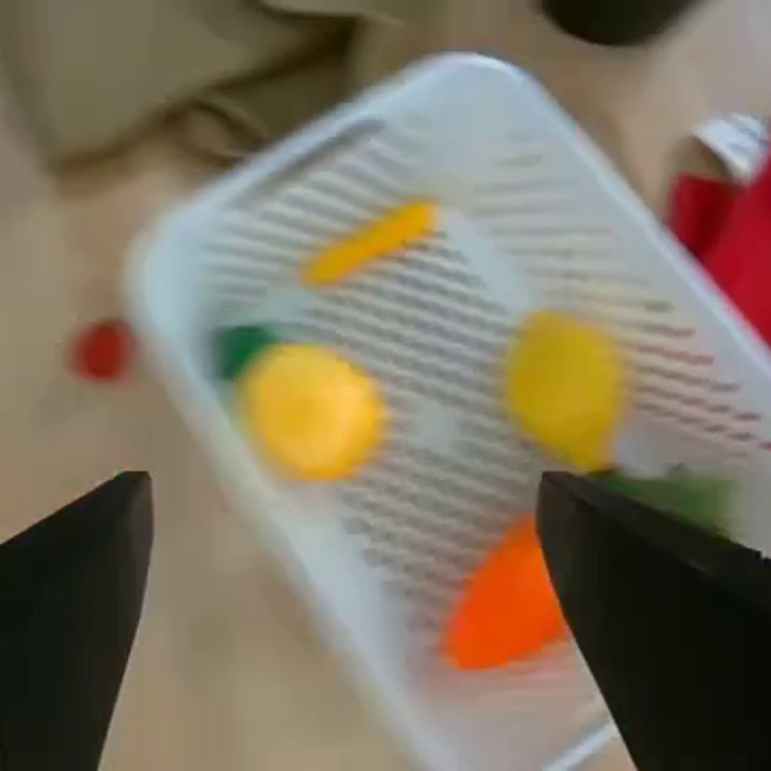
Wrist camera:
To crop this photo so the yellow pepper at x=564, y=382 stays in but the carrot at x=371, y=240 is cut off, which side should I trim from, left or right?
Left
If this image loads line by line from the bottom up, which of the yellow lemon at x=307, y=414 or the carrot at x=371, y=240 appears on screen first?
The yellow lemon
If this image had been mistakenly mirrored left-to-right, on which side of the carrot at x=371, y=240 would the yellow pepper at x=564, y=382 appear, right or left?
Left
